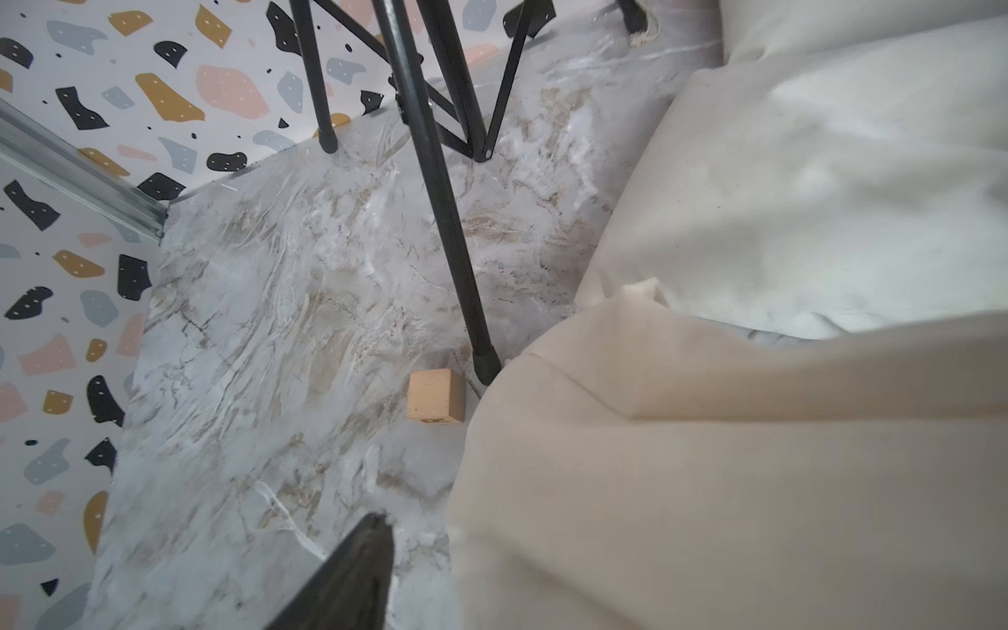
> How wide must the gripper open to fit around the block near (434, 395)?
Looks like 3.9 cm.
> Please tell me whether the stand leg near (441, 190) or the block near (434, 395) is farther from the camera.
The farther one is the block.
